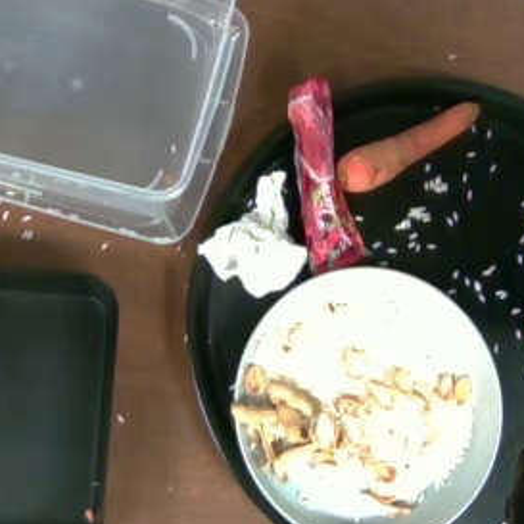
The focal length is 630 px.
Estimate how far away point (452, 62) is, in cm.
49.2
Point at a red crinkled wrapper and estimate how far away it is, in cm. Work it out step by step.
Pixel: (333, 237)
Opposite edges: (297, 87), (341, 265)
Size in the image = √((341 - 297)² + (265 - 87)²) = 183 px
Real size ≈ 12.9 cm
Distance from the camera = focal length × real size / size in the image = 630 × 12.9 / 183 = 44.4 cm
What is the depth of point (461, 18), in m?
0.50
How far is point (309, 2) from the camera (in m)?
0.49
